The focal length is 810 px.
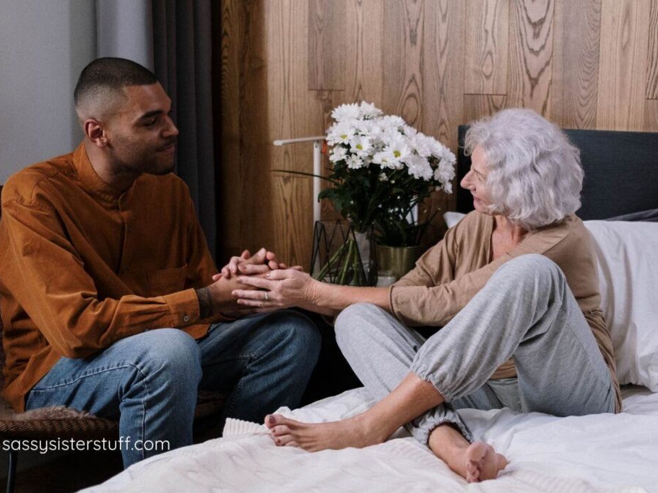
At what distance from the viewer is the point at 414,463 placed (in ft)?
5.03

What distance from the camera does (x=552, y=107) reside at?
2495 millimetres

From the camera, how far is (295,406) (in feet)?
6.87

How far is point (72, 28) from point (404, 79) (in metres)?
1.09

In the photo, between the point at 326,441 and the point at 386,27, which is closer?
the point at 326,441

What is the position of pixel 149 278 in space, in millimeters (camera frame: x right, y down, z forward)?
(-471, 85, 2112)

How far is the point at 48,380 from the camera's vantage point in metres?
1.85

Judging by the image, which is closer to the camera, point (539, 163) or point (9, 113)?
point (539, 163)

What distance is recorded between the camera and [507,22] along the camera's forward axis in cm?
252

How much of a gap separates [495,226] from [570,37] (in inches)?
28.8

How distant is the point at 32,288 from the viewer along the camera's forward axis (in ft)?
5.82

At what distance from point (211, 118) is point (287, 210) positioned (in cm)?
44

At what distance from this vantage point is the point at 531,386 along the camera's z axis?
1.75 m

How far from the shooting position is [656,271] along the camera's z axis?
2087 mm

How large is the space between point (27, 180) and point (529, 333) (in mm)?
1177

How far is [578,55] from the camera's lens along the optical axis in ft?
7.98

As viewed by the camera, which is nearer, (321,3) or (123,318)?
(123,318)

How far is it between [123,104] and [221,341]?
0.64 meters

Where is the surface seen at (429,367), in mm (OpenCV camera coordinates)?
(201, 242, 1622)

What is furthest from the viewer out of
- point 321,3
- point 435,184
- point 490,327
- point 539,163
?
point 321,3

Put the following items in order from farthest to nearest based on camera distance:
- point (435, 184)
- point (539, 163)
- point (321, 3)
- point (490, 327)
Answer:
point (321, 3) → point (435, 184) → point (539, 163) → point (490, 327)

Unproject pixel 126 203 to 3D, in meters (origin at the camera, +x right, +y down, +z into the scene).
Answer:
(-0.52, -0.11, 2.06)

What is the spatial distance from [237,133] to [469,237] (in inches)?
50.1
